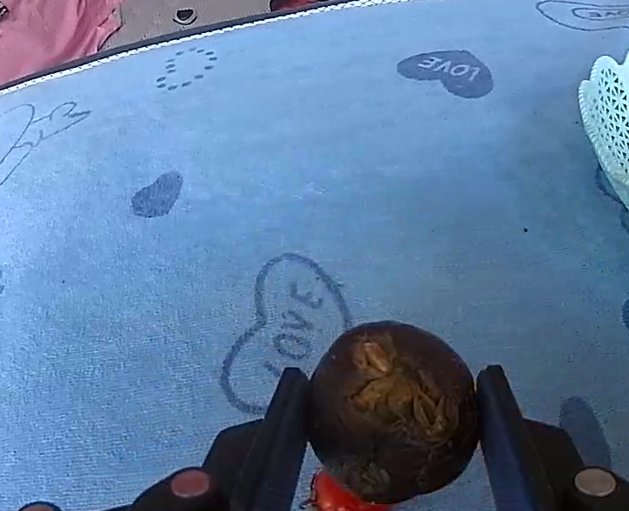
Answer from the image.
How far do you reckon the dark brown round fruit at x=392, y=412 is from the blue towel at x=138, y=279? Tell me briefly.
Around 18.8 cm, point to point.
quick q: the blue towel at x=138, y=279 farther from cam than the dark brown round fruit at x=392, y=412?
yes
What depth would a depth sensor at the camera report for point x=564, y=480? Tell me briefly.
Estimated at 7.7 cm.
How do point x=62, y=461 and point x=531, y=67 compare, which is closer to the camera? Answer in a sentence.
Point x=62, y=461 is the nearer one.
Looking at this photo, what's the depth of point x=49, y=71? Tell me briefly.
47.0 cm, roughly.
What's the range from the camera to point x=63, y=471? Tell me briefly.
19.5 cm.
how far point x=531, y=67 from point x=63, y=471
Tell me briefly.
Just about 38.1 cm.
